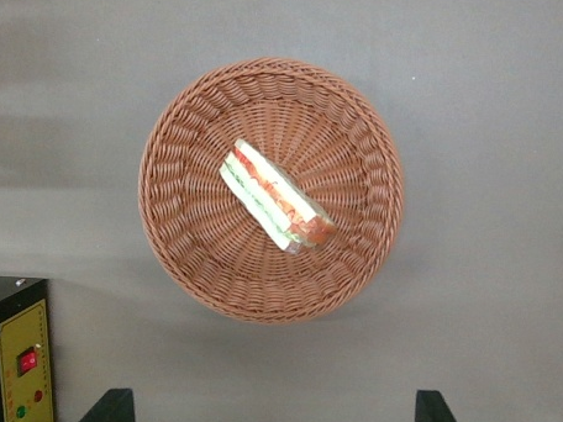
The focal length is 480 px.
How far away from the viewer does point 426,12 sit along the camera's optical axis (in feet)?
1.81

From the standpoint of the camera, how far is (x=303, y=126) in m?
0.56

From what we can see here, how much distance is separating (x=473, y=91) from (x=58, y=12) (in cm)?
48.7

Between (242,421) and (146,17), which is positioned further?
(242,421)

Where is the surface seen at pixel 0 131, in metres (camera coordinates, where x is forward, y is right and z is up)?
(0.601, -0.334, 0.094)

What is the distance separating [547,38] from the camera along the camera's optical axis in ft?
1.79

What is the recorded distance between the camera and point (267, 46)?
0.57 meters

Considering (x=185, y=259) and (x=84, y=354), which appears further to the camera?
(x=84, y=354)

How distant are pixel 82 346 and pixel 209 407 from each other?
18.5 centimetres

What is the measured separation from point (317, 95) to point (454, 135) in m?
0.17

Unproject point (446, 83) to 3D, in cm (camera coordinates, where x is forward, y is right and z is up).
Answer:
(55.9, 19.4, 14.9)

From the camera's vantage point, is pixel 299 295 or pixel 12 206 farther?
pixel 12 206

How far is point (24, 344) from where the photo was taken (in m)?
0.56

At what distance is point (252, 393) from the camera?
0.63 meters

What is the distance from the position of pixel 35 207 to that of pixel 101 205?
8.3 cm

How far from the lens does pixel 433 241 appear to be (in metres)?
0.58

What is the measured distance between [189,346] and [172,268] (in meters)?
0.13

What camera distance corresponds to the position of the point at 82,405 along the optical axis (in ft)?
2.11

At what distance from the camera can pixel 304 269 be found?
1.922ft

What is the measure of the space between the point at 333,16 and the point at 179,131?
21.9 cm

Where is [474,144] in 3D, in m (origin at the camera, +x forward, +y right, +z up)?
(0.566, 0.232, 0.079)
